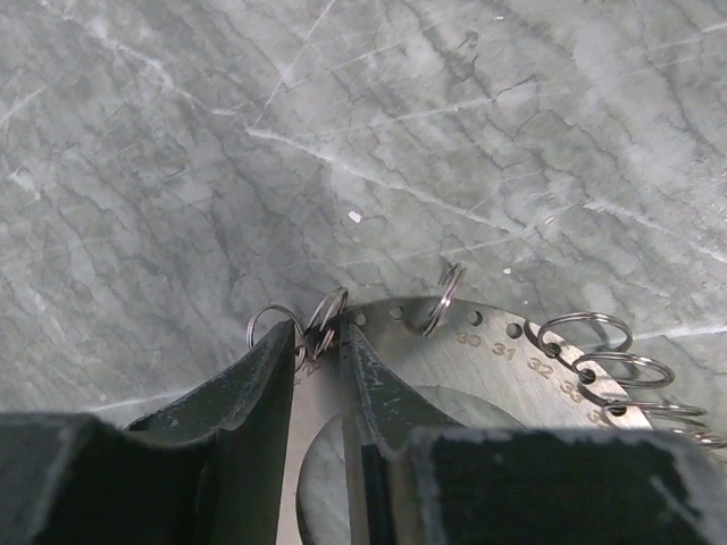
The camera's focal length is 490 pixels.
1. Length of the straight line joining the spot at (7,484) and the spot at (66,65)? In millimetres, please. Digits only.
195
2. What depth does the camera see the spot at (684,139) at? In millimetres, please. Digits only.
132
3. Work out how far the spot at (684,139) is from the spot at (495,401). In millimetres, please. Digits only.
87
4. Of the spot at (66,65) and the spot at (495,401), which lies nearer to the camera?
spot at (495,401)
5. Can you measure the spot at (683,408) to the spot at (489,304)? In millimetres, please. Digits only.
57
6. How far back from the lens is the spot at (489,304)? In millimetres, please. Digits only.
146
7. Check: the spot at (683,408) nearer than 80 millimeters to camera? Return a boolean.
False
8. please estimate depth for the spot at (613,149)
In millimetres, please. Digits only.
136
